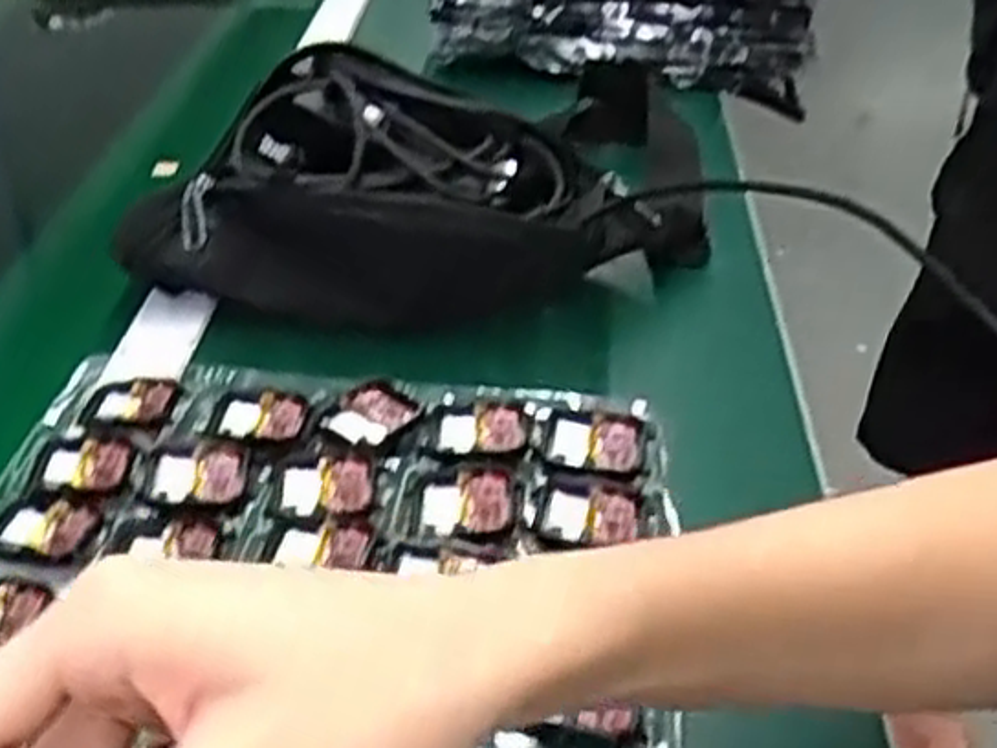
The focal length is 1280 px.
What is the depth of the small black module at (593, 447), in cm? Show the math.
Endpoints: (544, 434), (647, 449)
Real size ≈ 4.4 cm
Size in pixels = √((647 − 544)² + (449 − 434)²) = 104 px
Distance = focal length × real size / size in pixels = 1280 × 4.4 / 104 = 54.2 cm
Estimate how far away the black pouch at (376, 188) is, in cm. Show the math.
Endpoints: (217, 142), (705, 259)
Real size ≈ 25.7 cm
Size in pixels = √((705 − 217)² + (259 − 142)²) = 502 px
Distance = focal length × real size / size in pixels = 1280 × 25.7 / 502 = 65.5 cm
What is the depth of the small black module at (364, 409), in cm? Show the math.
Endpoints: (322, 416), (421, 416)
Real size ≈ 4.4 cm
Size in pixels = 421 − 322 = 99 px
Distance = focal length × real size / size in pixels = 1280 × 4.4 / 99 = 56.9 cm
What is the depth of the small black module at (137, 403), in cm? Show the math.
Endpoints: (88, 399), (176, 404)
Real size ≈ 4.1 cm
Size in pixels = √((176 − 88)² + (404 − 399)²) = 88 px
Distance = focal length × real size / size in pixels = 1280 × 4.1 / 88 = 59.6 cm
